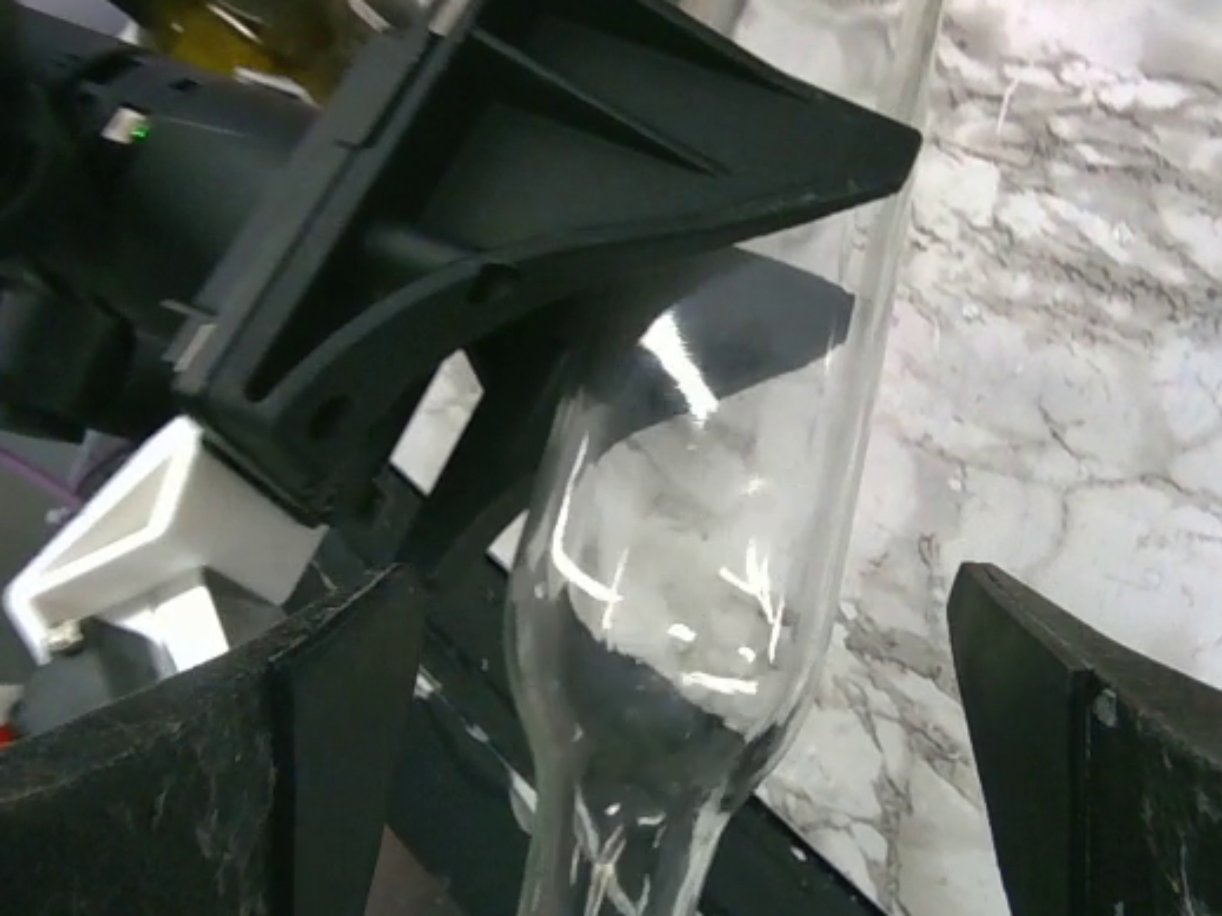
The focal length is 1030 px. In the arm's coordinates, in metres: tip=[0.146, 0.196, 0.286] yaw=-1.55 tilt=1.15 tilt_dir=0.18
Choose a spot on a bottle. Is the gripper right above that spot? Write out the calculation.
Bottle: at (238, 8)
Going straight down, the gripper lands at: (950, 665)
Offset right in the image ≈ -0.181 m
Offset up in the image ≈ 0.197 m
Image right, in the arm's axes = (cos(yaw), sin(yaw)) = (cos(-1.55), sin(-1.55)) = (0.021, -1.000)
Image up, in the arm's axes = (-sin(yaw), cos(yaw)) = (1.000, 0.021)
Move = offset right × image right + offset up × image up = -0.181 × (0.021, -1.000) + 0.197 × (1.000, 0.021) = (0.193, 0.185) m
Target = tip + move = (0.146, 0.196) + (0.193, 0.185) = (0.339, 0.381) m
Length of the move = √(0.193² + 0.185²) = 0.267 m
Lined up (within 0.02 m)? 0.267 ≥ 0.02, so no
